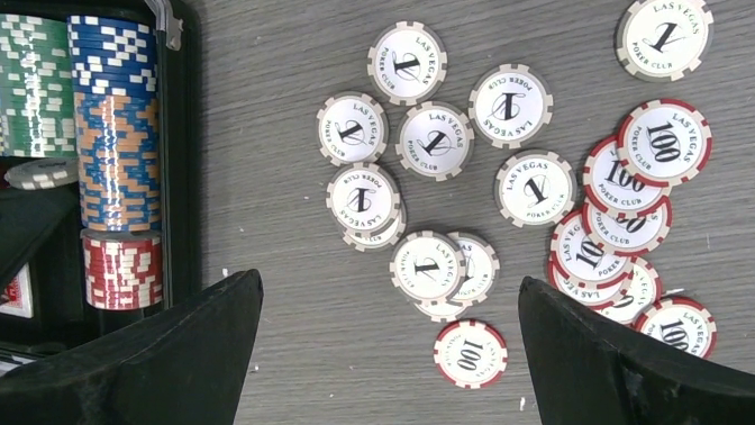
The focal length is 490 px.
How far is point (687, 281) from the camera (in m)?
0.24
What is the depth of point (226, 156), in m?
0.27
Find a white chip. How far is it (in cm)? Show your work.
Location: (434, 144)
Endpoints: (425, 175), (447, 104)
Size in the image = √((447 − 425)² + (175 − 104)²) = 74 px
Physical size ≈ 3.7 cm
Distance = focal length × physical size / size in the image = 490 × 3.7 / 74 = 24.5 cm
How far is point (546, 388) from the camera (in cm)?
12.3
